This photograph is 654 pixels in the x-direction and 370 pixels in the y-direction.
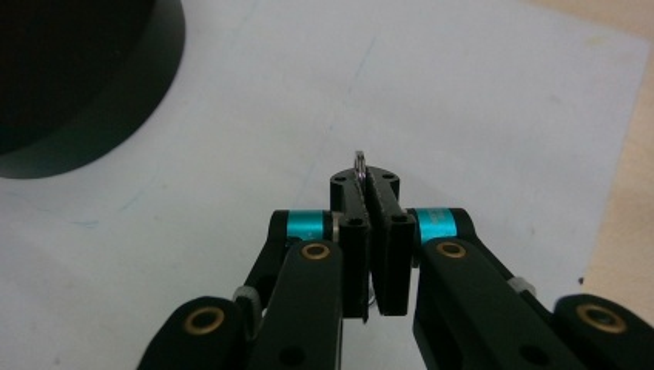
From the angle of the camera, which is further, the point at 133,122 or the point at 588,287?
the point at 133,122

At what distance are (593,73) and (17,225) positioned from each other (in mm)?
290

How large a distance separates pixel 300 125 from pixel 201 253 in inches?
2.99

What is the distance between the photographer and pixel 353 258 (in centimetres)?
7.8

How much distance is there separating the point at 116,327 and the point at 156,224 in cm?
4.7

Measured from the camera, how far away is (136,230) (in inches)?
6.21

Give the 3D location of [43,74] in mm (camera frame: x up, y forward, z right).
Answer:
(52, 158, -134)

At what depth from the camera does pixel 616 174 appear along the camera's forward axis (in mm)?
148

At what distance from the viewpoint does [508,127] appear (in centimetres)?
15.6

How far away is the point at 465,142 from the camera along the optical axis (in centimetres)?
15.6

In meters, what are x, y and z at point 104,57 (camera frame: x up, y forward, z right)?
(0.058, 0.152, -0.101)

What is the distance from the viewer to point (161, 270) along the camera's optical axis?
151mm

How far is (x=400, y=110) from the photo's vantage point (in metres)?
0.16

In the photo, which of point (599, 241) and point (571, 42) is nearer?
point (599, 241)

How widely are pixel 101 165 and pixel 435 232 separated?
168mm

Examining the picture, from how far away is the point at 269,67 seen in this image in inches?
6.98

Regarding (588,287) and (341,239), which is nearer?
(341,239)
